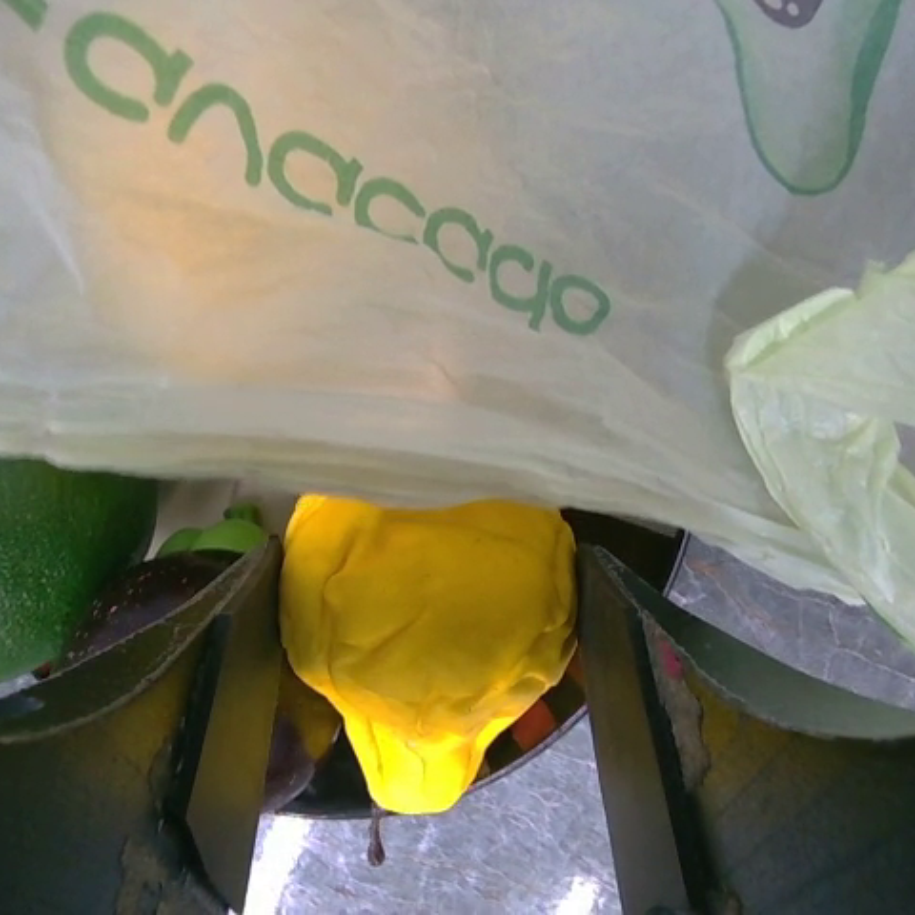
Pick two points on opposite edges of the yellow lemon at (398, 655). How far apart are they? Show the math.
Real span ≈ 5.1 cm
Edge pixels: (286, 651), (568, 662)
Span in the image = sqrt((568 - 286)^2 + (662 - 651)^2) = 282 px
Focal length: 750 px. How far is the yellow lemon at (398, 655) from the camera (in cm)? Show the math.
Depth = focal length * real span / span in the image = 750 * 5.1 / 282 = 13.6 cm
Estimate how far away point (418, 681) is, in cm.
12.5
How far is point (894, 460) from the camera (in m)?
0.11
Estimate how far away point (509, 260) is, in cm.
9.9
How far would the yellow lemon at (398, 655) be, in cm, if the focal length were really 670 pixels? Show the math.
Depth = focal length * real span / span in the image = 670 * 5.1 / 282 = 12.1 cm
